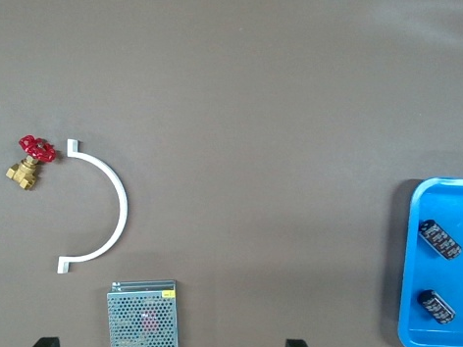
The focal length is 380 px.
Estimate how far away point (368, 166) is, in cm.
57.6
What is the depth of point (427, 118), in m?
0.571
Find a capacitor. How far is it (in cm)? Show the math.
Location: (432, 231)
Edge pixels: (422, 223), (455, 256)
Apparent size = √((455 − 422)² + (256 − 223)²) = 47 px
Real size ≈ 6.8 cm
Depth = focal length × real size / apparent size = 380 × 6.8 / 47 = 55.0 cm
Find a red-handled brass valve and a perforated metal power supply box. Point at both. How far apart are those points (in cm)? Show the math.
Red-handled brass valve: at (39, 150), depth ≈ 53.1 cm
Perforated metal power supply box: at (141, 307), depth ≈ 55.0 cm
Difference across the image ≈ 26.5 cm
Depth difference = 55.0 − 53.1 = 1.9 cm
Distance = √(difference across the image² + depth difference²) = √(26.5² + 1.9²) = 26.6 cm
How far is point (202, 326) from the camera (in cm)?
59.3
